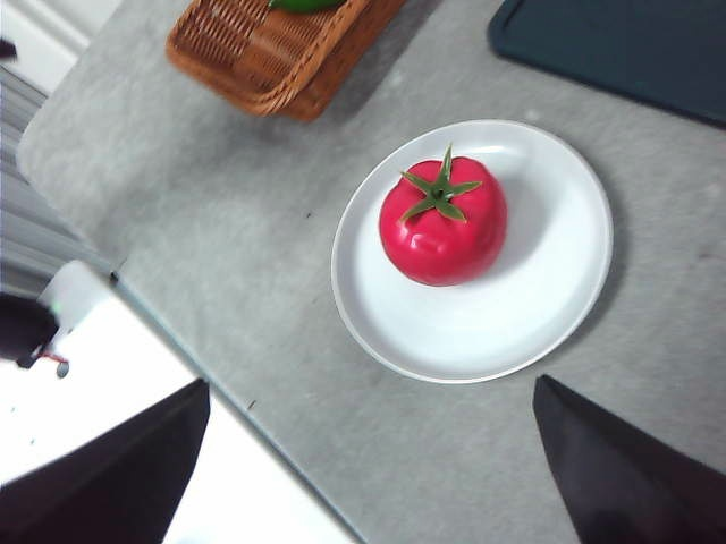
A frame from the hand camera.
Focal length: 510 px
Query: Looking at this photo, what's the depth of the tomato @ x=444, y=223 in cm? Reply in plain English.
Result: Looking through the camera, the tomato @ x=444, y=223 is about 29.3 centimetres away.
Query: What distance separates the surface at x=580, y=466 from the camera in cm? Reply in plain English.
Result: The distance from the camera to the surface at x=580, y=466 is 10.0 centimetres.
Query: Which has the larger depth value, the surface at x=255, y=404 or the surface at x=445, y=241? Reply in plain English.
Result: Depth comparison of the surface at x=255, y=404 and the surface at x=445, y=241: the farther is the surface at x=255, y=404.
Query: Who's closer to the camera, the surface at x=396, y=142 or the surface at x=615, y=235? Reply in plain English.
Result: Out of the surface at x=396, y=142 and the surface at x=615, y=235, closest to the camera is the surface at x=615, y=235.
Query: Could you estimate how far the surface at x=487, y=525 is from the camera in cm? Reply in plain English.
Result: As far as I can tell, the surface at x=487, y=525 is 28.9 centimetres from the camera.
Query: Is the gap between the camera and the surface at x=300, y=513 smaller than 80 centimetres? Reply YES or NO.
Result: YES
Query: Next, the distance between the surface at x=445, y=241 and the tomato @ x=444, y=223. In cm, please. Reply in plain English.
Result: In the real scene, the surface at x=445, y=241 and the tomato @ x=444, y=223 are separated by 1.0 centimetres, point to point.
